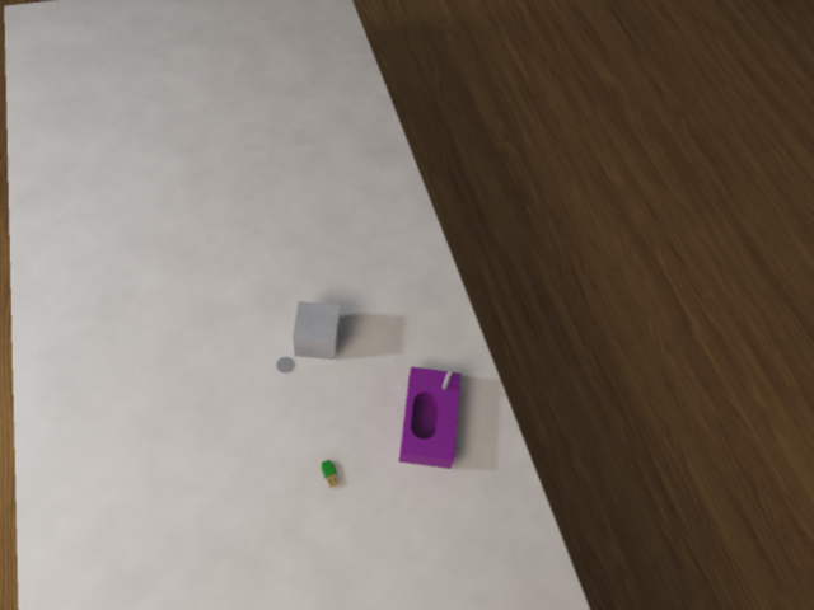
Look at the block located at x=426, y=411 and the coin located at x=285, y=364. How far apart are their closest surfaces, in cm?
14 cm
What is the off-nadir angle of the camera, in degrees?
30 degrees
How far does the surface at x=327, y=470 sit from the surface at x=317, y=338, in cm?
15 cm
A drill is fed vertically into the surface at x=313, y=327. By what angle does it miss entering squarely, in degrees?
0 degrees
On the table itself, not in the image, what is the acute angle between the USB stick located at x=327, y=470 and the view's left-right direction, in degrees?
67 degrees
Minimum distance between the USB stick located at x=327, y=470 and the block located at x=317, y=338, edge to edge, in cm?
13 cm
